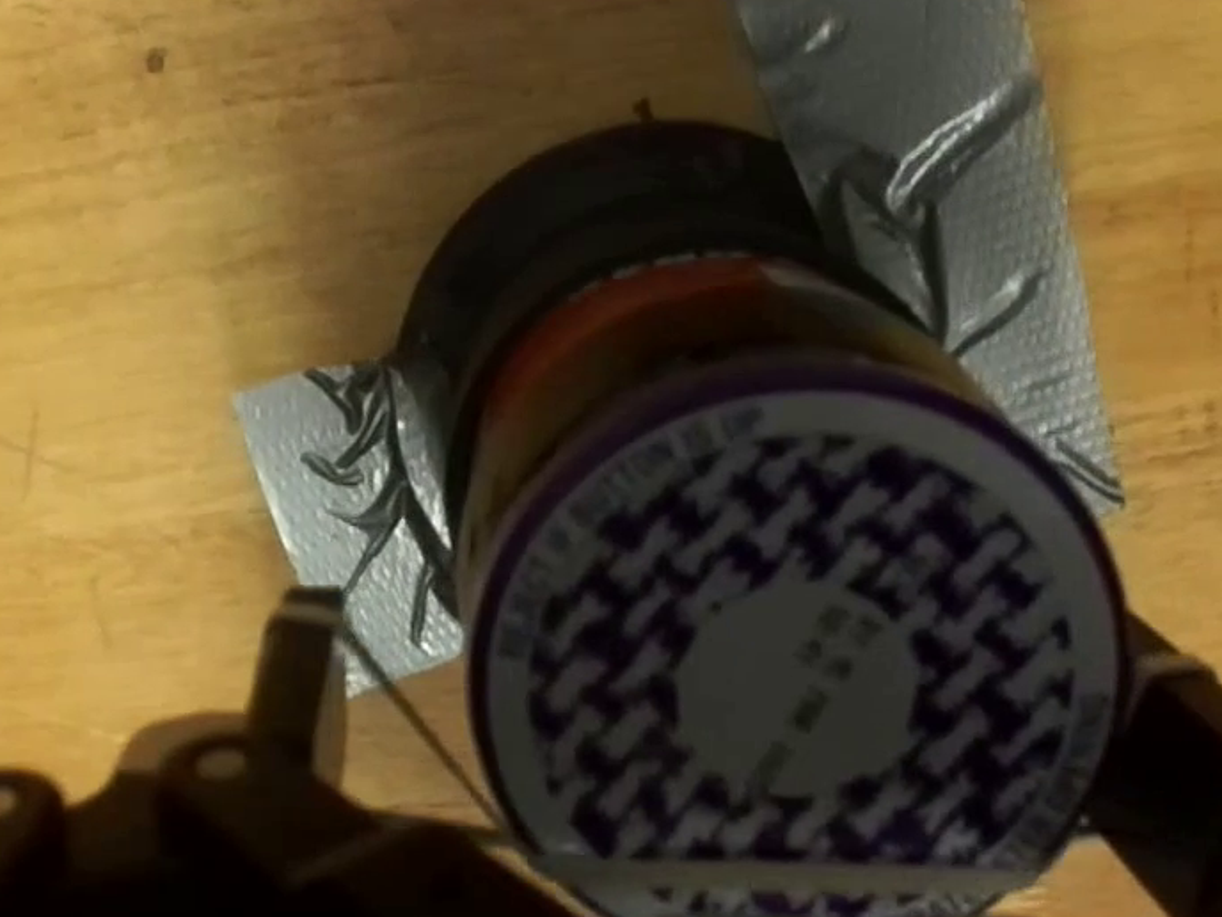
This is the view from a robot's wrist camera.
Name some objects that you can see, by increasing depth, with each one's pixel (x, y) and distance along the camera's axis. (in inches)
black round holder: [581, 212], 9.3 in
silver duct tape: [347, 461], 10.6 in

